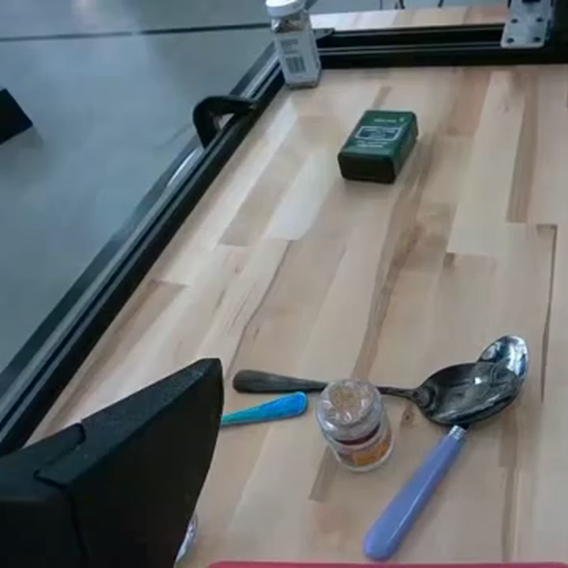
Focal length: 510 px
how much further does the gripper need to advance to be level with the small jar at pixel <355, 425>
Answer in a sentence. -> To be level with the small jar at pixel <355, 425>, the gripper must still advance 14.7 cm.
